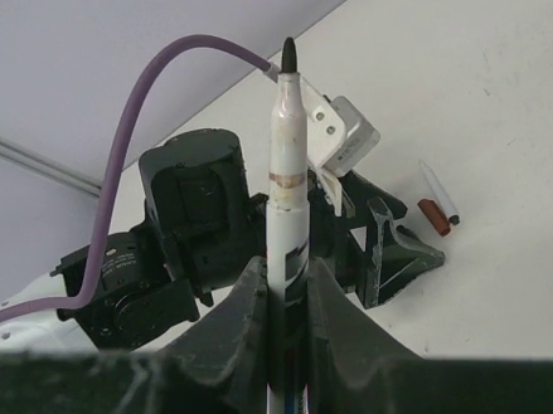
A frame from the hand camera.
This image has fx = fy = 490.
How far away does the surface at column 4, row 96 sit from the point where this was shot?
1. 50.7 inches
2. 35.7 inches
2.

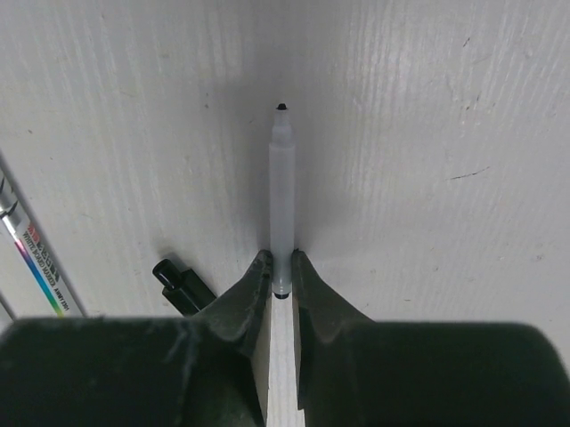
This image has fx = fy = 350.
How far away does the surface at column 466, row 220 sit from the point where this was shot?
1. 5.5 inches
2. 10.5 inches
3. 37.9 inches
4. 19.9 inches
1.

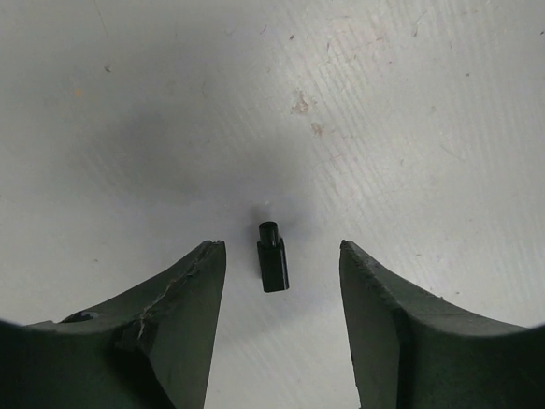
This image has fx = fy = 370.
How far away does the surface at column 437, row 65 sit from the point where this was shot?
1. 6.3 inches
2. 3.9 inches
1.

